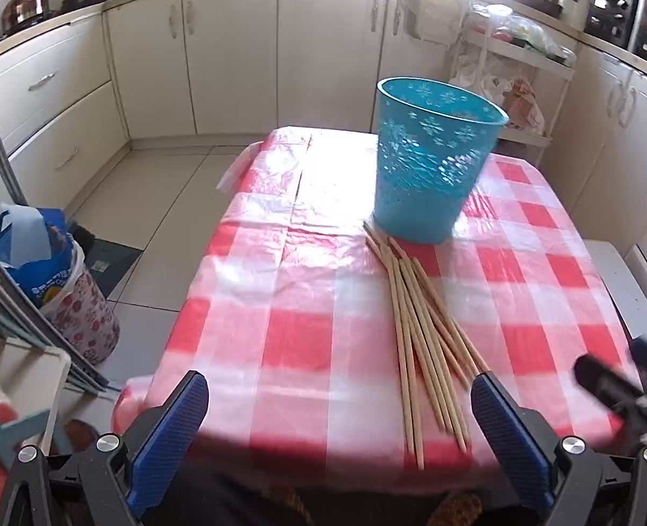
please estimate depth for the floor bag at (55, 282)
[a] 38.7 inches
[b] 19.5 inches
Answer: [b]
Depth estimate for the blue perforated basket at (433, 163), please.
[a] 33.6 inches
[b] 11.1 inches
[c] 19.3 inches
Answer: [b]
what is distance of the red-and-white checked table at (285, 276) to the camera
[a] 8.7 inches
[b] 12.7 inches
Answer: [b]
What distance separates the blue perforated basket at (433, 163) from the red-and-white checked table at (285, 276)?
[a] 7.0 inches
[b] 13.0 inches
Answer: [a]
Compared with the point at (404, 301), is the point at (330, 111) farther from the camera?
[a] Yes
[b] No
Answer: [a]
In this picture, how far from the camera is the point at (584, 144)?
[a] 57.4 inches
[b] 33.2 inches
Answer: [b]
Is the point at (486, 88) in excess of 71 inches from the lens?
[a] No
[b] Yes
Answer: [a]
Depth to the point at (447, 77), please.
[a] 84.4 inches
[b] 19.1 inches
[c] 9.1 inches
[d] 40.2 inches
Answer: [d]
